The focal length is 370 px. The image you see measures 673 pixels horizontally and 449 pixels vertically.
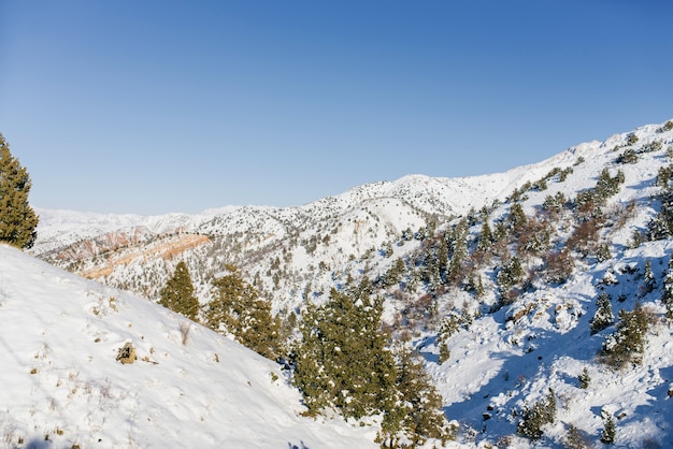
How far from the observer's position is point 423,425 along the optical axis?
1908cm

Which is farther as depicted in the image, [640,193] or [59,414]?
[640,193]

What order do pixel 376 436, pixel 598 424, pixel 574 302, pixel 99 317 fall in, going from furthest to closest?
pixel 574 302, pixel 598 424, pixel 376 436, pixel 99 317

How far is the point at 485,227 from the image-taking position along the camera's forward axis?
213 feet

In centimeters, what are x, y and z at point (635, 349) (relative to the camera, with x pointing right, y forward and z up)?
(1953, 2402, -817)

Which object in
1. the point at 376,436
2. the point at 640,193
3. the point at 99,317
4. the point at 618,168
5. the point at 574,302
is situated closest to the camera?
the point at 99,317

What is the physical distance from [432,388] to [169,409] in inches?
619

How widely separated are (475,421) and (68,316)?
26.8 m

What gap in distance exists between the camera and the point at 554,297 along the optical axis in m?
38.5

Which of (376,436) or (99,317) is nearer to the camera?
(99,317)

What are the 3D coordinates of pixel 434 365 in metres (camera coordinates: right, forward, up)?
(10.49, 39.28, -15.08)

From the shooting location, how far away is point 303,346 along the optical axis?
1794cm

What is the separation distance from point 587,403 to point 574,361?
467 centimetres

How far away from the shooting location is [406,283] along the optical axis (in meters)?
66.5

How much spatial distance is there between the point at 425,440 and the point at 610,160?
80623 mm

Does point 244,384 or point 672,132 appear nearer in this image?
point 244,384

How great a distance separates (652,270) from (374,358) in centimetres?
3107

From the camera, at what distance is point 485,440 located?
950 inches

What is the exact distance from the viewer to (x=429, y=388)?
2270cm

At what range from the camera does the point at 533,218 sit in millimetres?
63500

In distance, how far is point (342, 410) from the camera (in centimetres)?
1686

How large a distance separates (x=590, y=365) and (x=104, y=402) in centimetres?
2936

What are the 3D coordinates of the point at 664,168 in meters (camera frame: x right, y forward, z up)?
(53.91, 60.44, 9.26)
